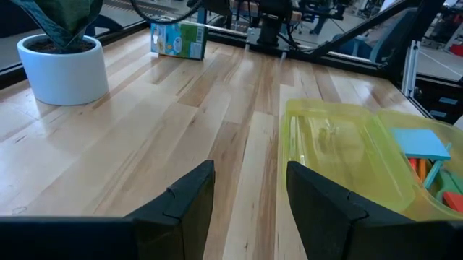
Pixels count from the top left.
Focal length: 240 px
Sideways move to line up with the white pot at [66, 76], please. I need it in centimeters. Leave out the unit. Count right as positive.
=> -23.0
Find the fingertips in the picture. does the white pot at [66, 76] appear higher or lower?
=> higher
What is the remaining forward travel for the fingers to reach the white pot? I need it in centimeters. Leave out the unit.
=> 21.5
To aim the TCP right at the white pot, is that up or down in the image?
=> up
